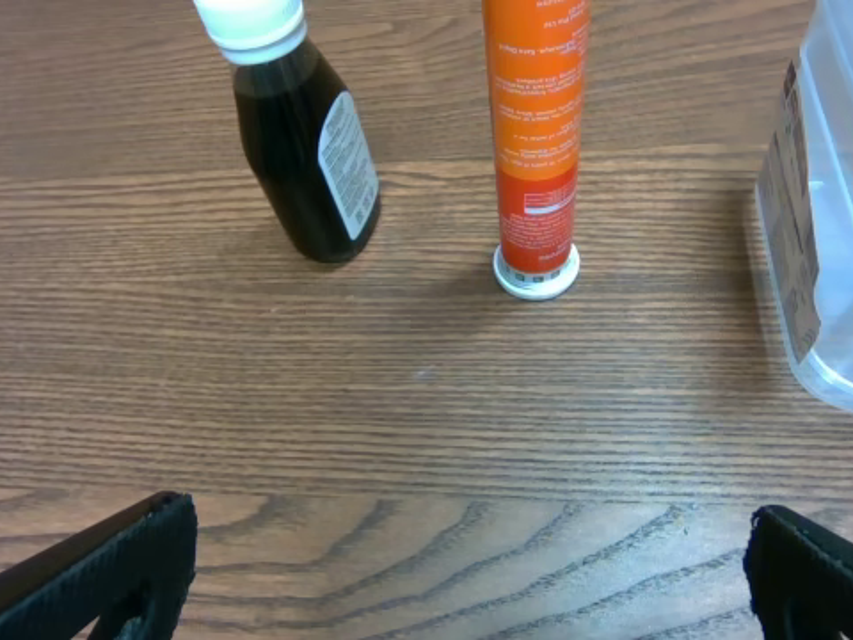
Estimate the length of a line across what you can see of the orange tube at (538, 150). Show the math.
True span ~ 2.6 cm
Opposite edges: (494, 150), (580, 150)
Apparent span = 580 - 494 = 86 px
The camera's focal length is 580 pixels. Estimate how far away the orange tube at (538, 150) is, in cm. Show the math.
Distance from the camera = focal length * true span / apparent span = 580 * 2.6 / 86 = 17.5 cm
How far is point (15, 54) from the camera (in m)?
0.371
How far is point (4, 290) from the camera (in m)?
0.261
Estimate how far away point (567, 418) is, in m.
0.202
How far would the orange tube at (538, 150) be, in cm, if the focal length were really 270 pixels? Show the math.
Distance from the camera = focal length * true span / apparent span = 270 * 2.6 / 86 = 8.2 cm
